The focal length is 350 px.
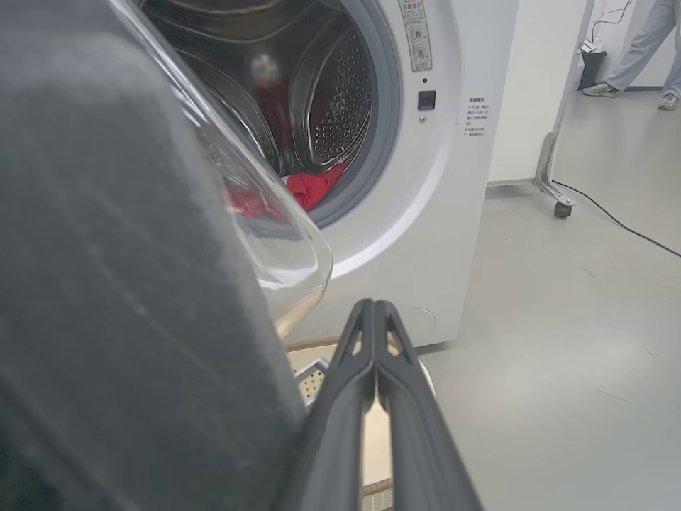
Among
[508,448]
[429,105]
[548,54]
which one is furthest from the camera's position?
[548,54]

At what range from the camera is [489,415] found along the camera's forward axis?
1.611 feet

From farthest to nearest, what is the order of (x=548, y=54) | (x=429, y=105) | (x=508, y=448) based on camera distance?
(x=548, y=54) > (x=508, y=448) > (x=429, y=105)

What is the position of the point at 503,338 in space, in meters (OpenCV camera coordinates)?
(0.291, 0.148, 0.600)

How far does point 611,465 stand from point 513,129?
0.79 m

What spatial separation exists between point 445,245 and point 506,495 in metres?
0.32

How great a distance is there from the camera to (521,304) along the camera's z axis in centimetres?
66.3

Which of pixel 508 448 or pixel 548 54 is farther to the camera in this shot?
pixel 548 54

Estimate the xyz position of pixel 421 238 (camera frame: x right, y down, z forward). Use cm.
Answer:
(9.6, -2.1, 40.2)

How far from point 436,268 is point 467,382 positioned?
8.57 inches

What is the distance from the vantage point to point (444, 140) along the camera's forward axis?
0.34 metres

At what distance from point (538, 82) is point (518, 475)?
2.855ft

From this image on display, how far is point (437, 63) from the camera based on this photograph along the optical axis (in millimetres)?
290

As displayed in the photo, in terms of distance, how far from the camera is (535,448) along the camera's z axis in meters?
0.46

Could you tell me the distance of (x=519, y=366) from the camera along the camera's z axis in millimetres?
554

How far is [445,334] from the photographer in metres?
0.55

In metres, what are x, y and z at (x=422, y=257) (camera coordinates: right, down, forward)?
(0.102, 0.002, 0.422)

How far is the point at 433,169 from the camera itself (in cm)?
35.6

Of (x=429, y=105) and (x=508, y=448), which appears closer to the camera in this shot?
(x=429, y=105)

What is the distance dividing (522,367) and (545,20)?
0.77 meters

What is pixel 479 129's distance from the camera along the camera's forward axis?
32.7 cm

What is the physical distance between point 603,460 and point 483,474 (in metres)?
0.17
